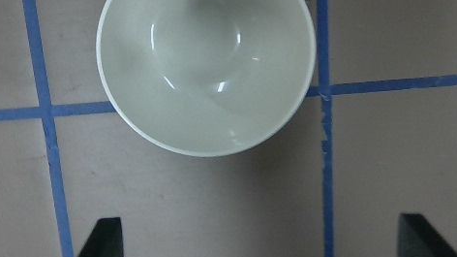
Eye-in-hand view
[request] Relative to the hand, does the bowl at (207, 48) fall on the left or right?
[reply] Left.
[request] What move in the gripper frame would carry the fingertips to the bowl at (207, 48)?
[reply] Left by 0.024 metres, up by 0.052 metres, forward by 0.150 metres.
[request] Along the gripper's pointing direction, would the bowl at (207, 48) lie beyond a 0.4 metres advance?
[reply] No.
